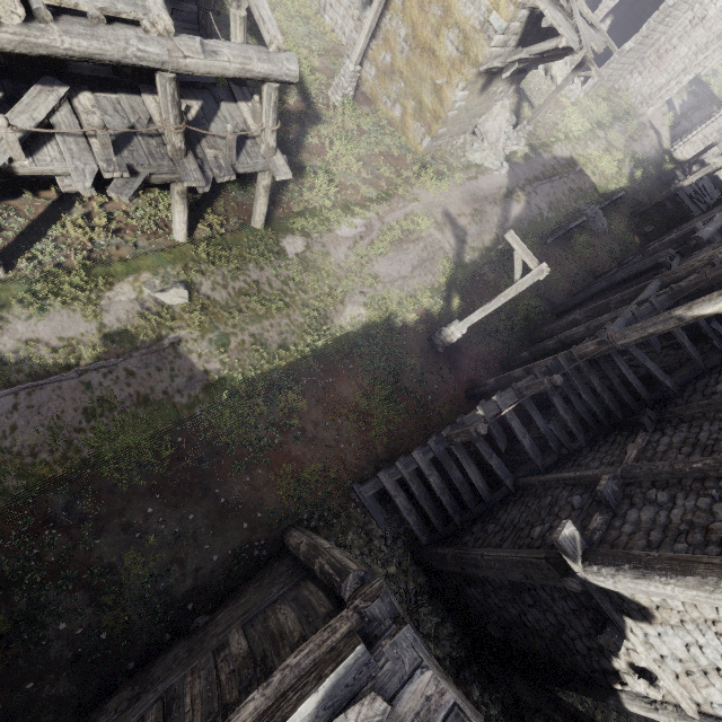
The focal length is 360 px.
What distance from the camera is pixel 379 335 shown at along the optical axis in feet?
41.3

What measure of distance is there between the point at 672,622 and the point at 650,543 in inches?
40.0

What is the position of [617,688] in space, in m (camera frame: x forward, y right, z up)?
(6.46, 4.59, -5.87)

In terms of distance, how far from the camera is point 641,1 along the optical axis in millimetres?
25969

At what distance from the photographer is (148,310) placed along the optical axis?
9641mm

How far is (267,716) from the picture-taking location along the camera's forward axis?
12.1ft

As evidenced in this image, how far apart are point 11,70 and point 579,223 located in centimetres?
2270

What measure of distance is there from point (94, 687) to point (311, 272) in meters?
11.2

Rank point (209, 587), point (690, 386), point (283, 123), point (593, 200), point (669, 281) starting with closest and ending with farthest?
point (209, 587)
point (690, 386)
point (669, 281)
point (283, 123)
point (593, 200)

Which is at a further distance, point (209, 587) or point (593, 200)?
point (593, 200)

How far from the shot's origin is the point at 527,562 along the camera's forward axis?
670cm

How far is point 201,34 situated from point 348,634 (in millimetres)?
15265

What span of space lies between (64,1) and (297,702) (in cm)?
1038

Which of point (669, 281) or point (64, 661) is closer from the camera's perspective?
point (64, 661)

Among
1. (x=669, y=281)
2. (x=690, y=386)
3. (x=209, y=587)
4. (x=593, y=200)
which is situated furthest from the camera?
(x=593, y=200)

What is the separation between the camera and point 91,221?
9.96 m

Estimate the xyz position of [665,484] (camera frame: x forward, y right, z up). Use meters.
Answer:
(6.55, 5.52, -2.24)

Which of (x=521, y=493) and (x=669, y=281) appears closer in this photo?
(x=521, y=493)

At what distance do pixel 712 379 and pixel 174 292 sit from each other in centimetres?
1389

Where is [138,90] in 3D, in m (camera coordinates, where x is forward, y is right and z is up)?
(9.02, -5.57, 6.75)

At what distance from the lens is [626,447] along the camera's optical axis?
8109mm

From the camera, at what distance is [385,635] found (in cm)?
417

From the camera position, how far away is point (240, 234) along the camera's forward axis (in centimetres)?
1184
